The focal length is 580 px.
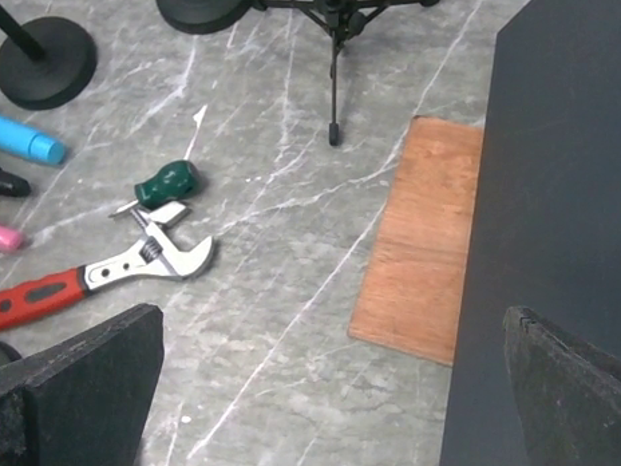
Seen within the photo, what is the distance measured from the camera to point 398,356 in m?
0.498

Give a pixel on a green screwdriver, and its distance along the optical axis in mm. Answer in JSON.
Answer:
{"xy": [169, 182], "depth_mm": 554}

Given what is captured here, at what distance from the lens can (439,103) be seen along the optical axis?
0.568 m

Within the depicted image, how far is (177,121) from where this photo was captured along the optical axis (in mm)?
607

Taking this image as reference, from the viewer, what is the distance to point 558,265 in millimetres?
359

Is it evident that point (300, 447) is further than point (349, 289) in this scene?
No

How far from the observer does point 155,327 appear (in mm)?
144

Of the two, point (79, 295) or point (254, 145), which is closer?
point (79, 295)

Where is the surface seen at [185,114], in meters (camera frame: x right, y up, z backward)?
(-0.127, 0.121, -0.608)

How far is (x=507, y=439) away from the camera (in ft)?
1.183

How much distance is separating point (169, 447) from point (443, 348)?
0.822ft

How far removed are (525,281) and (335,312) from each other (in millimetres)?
183

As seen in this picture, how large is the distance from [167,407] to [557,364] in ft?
1.525

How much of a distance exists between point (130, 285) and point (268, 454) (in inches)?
7.99

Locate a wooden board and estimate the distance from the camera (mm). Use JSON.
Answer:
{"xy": [423, 239], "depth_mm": 515}

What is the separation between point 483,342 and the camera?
0.421m

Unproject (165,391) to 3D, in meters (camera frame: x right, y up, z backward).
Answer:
(-0.128, -0.141, -0.521)

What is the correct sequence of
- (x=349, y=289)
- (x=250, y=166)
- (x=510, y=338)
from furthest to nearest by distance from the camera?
(x=250, y=166) → (x=349, y=289) → (x=510, y=338)

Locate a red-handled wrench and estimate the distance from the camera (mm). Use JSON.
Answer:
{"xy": [75, 277], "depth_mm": 552}

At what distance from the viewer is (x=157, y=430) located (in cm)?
51.2
